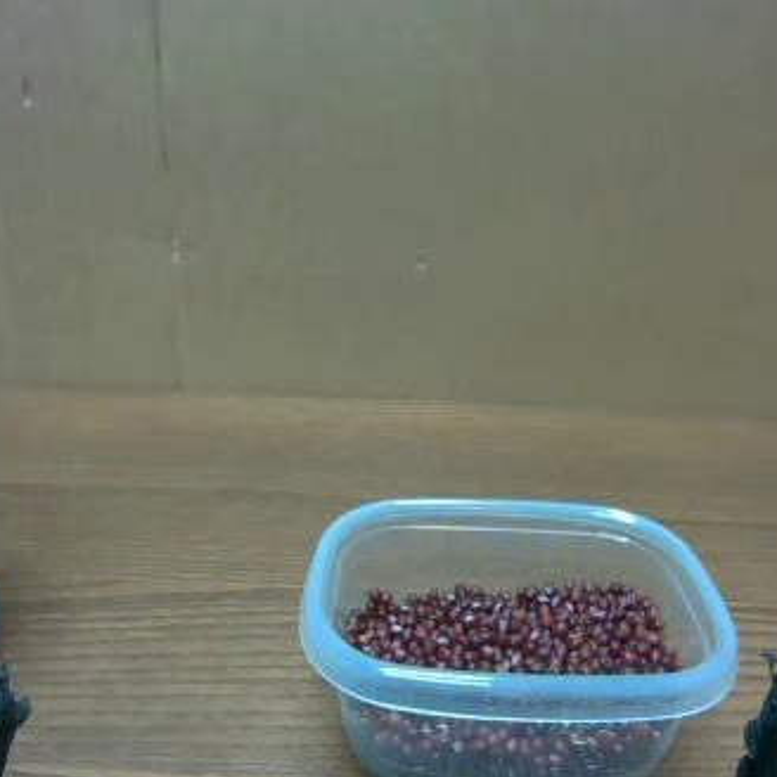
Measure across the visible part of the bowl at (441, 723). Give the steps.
Physical span: about 15.0 cm
Opposite edges: (304, 649), (735, 649)
Apparent span = 735 - 304 = 431 px
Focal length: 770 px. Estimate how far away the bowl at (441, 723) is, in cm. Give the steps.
Depth = focal length * physical span / apparent span = 770 * 15.0 / 431 = 26.8 cm
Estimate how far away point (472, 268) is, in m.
0.591
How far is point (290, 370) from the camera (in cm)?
63.0
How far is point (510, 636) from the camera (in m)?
0.332
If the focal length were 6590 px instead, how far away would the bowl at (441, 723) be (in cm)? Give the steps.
Depth = focal length * physical span / apparent span = 6590 * 15.0 / 431 = 229.4 cm
